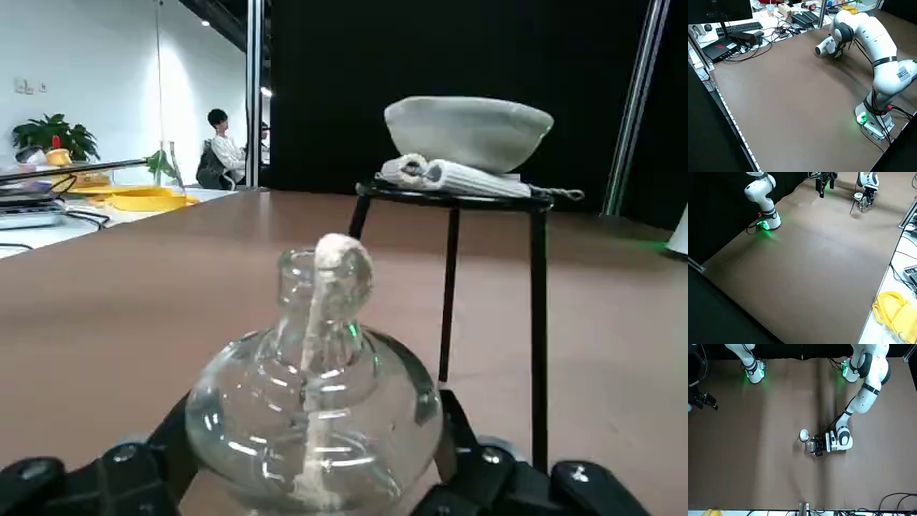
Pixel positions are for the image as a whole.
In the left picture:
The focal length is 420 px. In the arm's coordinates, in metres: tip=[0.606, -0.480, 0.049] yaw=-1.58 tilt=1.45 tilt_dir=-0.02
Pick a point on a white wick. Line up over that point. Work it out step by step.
White wick: at (340, 251)
Where the gripper would land: (320, 506)
Gap right in the image ≈ 0.004 m
Gap up in the image ≈ -0.028 m, ignoring height (the point only appears above the landing spot because of the viewpoint)
Image right, in the arm's axes = (cos(yaw), sin(yaw)) = (cos(-1.58), sin(-1.58)) = (-0.009, -1.000)
Image up, in the arm's axes = (-sin(yaw), cos(yaw)) = (1.000, -0.009)
Move = gap right × image right + gap up × image up = 0.004 × (-0.009, -1.000) + (-0.028) × (1.000, -0.009) = (-0.028, -0.004) m
New position = tip + move = (0.606, -0.480) + (-0.028, -0.004) = (0.578, -0.484) m
Length of the move = √((-0.028)² + (-0.004)²) = 0.028 m
Lined up before moving (within 0.02 m)? 0.028 ≥ 0.02, so no
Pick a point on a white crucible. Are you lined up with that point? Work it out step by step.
White crucible: at (469, 128)
Where the gripper would land: (320, 506)
Gap right in the image ≈ 0.046 m
Gap up in the image ≈ 0.012 m
Image right, in the arm's axes = (cos(yaw), sin(yaw)) = (cos(-1.58), sin(-1.58)) = (-0.009, -1.000)
Image up, in the arm's axes = (-sin(yaw), cos(yaw)) = (1.000, -0.009)
Move = gap right × image right + gap up × image up = 0.046 × (-0.009, -1.000) + 0.012 × (1.000, -0.009) = (0.012, -0.046) m
New position = tip + move = (0.606, -0.480) + (0.012, -0.046) = (0.618, -0.526) m
Length of the move = √(0.012² + (-0.046)²) = 0.048 m
Lined up (within 0.02 m)? 0.048 ≥ 0.02, so no
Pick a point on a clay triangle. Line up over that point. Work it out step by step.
Clay triangle: at (451, 179)
Where the gripper would land: (320, 506)
Gap right in the image ≈ 0.041 m
Gap up in the image ≈ 0.006 m
Image right, in the arm's axes = (cos(yaw), sin(yaw)) = (cos(-1.58), sin(-1.58)) = (-0.009, -1.000)
Image up, in the arm's axes = (-sin(yaw), cos(yaw)) = (1.000, -0.009)
Move = gap right × image right + gap up × image up = 0.041 × (-0.009, -1.000) + 0.006 × (1.000, -0.009) = (0.006, -0.041) m
New position = tip + move = (0.606, -0.480) + (0.006, -0.041) = (0.612, -0.521) m
Length of the move = √(0.006² + (-0.041)²) = 0.041 m
Lined up before moving (within 0.02 m)? 0.041 ≥ 0.02, so no
